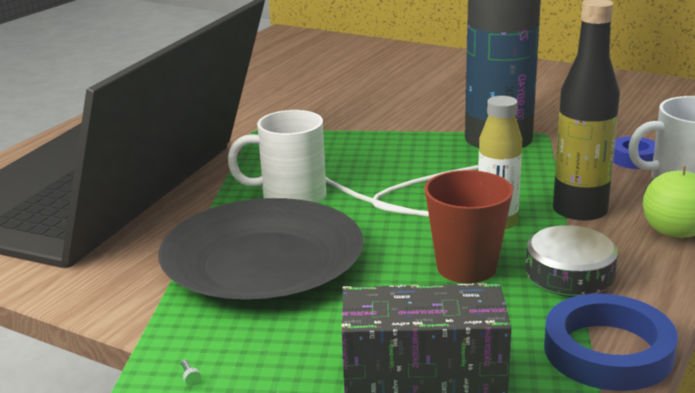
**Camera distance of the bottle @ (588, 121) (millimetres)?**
About 963 mm

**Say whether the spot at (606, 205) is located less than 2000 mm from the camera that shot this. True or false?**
True

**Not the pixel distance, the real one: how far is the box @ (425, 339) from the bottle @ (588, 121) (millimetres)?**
About 361 mm

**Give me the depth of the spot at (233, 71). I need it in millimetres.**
About 1129 mm

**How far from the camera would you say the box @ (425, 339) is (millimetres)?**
About 718 mm

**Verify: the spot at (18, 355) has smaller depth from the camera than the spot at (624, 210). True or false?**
False

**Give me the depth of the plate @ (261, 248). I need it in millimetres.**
About 975 mm

